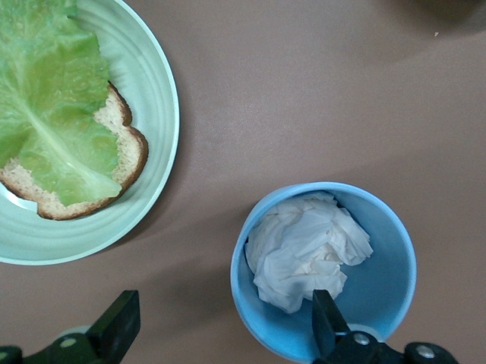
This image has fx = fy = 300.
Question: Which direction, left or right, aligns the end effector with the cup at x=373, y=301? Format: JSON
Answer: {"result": "right"}

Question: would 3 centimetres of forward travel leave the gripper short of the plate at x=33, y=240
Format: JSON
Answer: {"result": true}

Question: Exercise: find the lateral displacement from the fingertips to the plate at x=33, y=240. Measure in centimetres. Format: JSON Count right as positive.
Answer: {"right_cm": -14}

